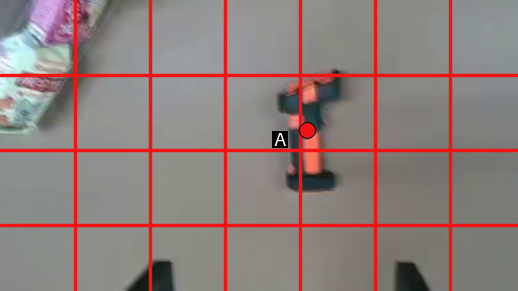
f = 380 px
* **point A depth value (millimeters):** 596
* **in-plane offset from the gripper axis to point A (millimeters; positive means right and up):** [+2, +17]
